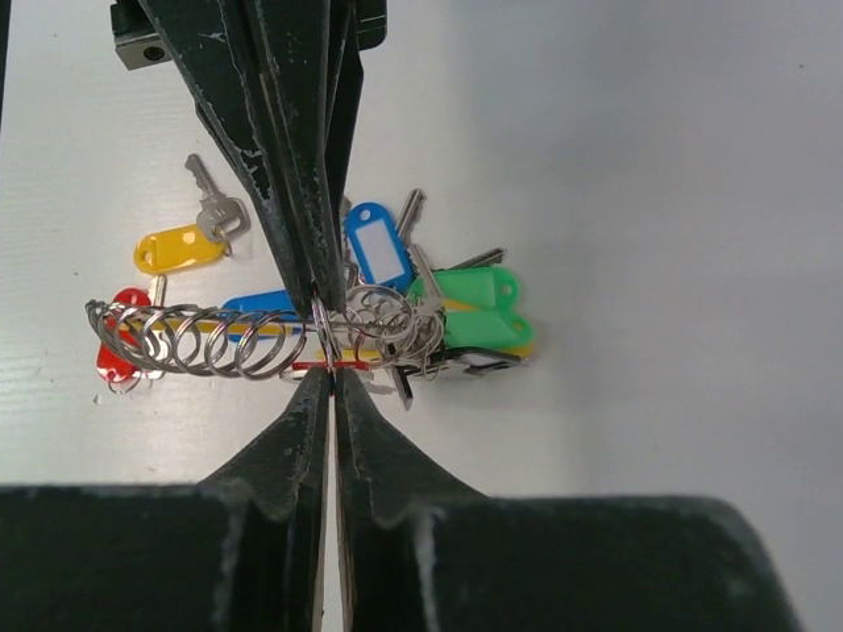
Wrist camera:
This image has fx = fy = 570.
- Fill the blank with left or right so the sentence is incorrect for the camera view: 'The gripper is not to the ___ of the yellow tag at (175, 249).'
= right
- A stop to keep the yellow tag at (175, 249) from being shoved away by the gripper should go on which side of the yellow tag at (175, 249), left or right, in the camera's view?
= left
